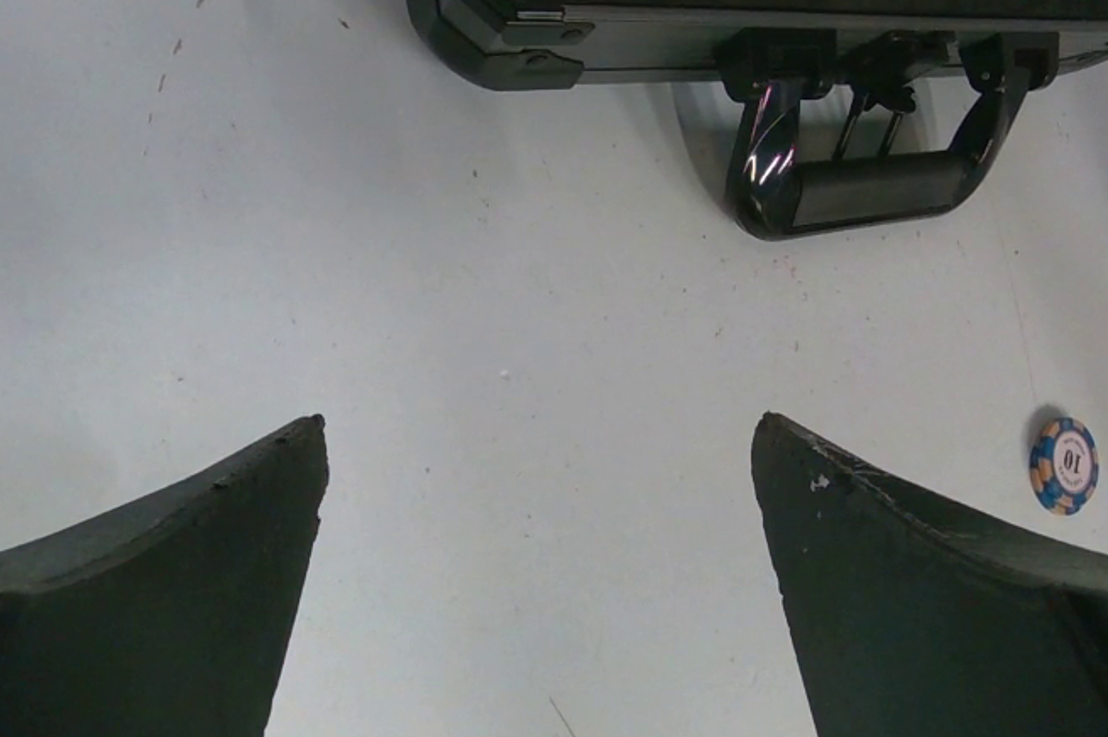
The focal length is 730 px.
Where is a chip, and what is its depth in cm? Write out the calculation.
Pixel: (1064, 448)
Opposite edges: (1064, 418), (1064, 514)
Span in pixels = 514 - 418 = 96 px
True span ~ 4.3 cm
Depth = focal length * true span / span in pixels = 730 * 4.3 / 96 = 32.7 cm
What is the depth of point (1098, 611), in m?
0.056
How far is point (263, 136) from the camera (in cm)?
20.2
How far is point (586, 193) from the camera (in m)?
0.243
